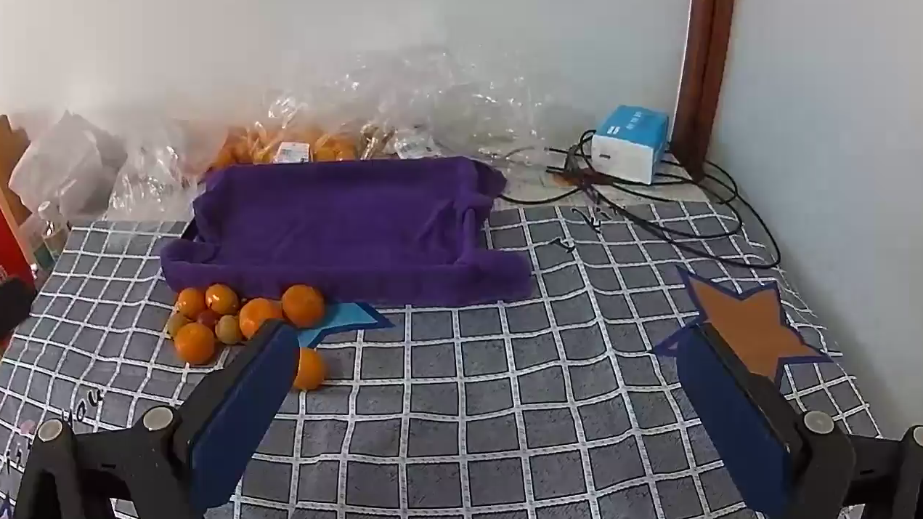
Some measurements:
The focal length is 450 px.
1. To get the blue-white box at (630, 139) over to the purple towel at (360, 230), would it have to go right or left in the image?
left
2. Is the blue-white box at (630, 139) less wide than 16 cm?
yes
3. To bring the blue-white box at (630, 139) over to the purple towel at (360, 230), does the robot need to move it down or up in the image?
down
